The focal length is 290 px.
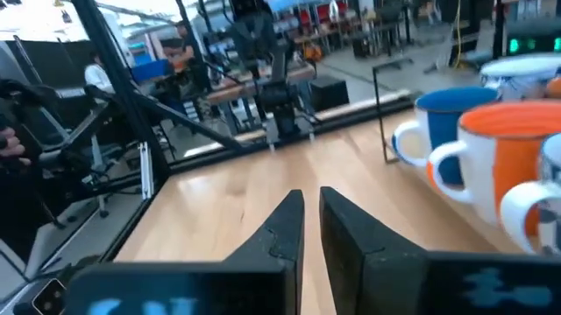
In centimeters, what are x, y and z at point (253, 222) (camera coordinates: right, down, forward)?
(-4.3, 10.5, 46.6)

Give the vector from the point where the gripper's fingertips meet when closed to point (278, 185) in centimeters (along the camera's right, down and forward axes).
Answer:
(-1.4, 3.3, 44.9)

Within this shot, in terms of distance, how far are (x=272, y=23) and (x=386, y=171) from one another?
34.6cm

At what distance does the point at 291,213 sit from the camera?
0.08 m

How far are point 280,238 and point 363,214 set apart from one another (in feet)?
0.09

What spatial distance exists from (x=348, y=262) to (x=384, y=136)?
60.6 cm

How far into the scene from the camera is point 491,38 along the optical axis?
3650 millimetres

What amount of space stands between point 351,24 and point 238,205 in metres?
4.89

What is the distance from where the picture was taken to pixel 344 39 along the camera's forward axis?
4757mm

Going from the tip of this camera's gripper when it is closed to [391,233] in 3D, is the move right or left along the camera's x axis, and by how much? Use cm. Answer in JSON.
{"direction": "right", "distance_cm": 1.8}

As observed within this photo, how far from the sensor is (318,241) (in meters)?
0.39

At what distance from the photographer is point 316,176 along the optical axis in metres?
0.55

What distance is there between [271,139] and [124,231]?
39.2cm

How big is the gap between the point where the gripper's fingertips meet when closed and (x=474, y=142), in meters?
0.21

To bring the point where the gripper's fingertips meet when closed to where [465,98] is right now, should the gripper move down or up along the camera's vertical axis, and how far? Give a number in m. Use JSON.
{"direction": "up", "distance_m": 0.094}

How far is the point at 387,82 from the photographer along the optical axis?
3.93 metres

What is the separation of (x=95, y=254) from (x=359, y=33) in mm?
5011

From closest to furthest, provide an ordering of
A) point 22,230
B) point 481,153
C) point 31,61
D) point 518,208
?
1. point 518,208
2. point 481,153
3. point 22,230
4. point 31,61

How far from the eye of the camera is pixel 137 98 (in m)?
0.67

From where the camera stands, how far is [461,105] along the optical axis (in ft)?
1.15

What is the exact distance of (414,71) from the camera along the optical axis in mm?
4112

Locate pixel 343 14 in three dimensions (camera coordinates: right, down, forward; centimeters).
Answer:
(103.3, -236.0, 463.0)

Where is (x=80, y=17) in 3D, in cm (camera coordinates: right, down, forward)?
(-42.1, -29.6, 59.3)

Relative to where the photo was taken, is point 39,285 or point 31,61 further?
point 31,61

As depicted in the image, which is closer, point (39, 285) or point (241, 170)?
point (39, 285)

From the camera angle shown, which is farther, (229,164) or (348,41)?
(348,41)

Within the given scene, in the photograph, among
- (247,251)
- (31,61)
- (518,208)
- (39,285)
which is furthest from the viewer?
(31,61)
